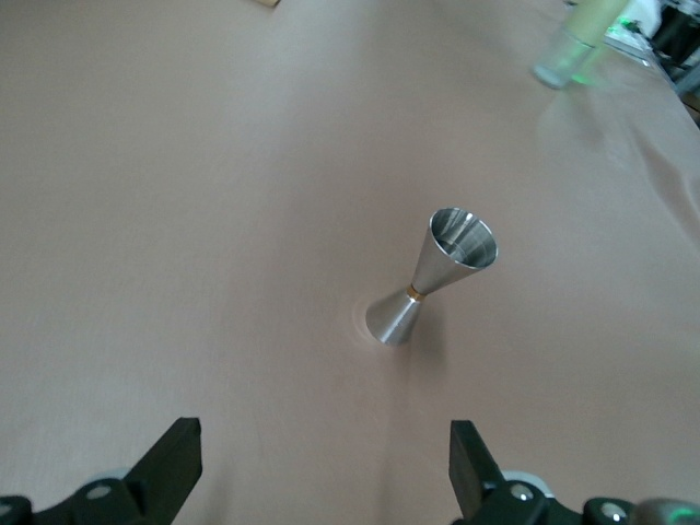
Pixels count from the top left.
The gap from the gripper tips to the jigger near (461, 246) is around 0.162 m.
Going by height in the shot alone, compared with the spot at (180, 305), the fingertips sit lower.
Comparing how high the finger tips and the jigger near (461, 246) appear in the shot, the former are lower.
